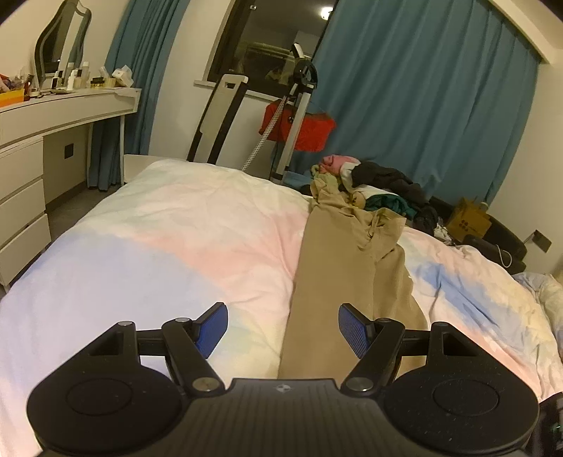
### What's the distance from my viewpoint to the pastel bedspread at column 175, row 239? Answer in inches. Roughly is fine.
Looks like 14 in.

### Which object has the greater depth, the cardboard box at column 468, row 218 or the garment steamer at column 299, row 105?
The cardboard box is farther.

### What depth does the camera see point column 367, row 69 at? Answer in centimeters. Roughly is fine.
Maybe 127 cm.

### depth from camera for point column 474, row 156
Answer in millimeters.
Roughly 1473 mm.

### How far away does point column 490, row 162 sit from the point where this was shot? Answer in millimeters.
Its depth is about 1481 mm.

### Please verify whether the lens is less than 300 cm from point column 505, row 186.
Yes.

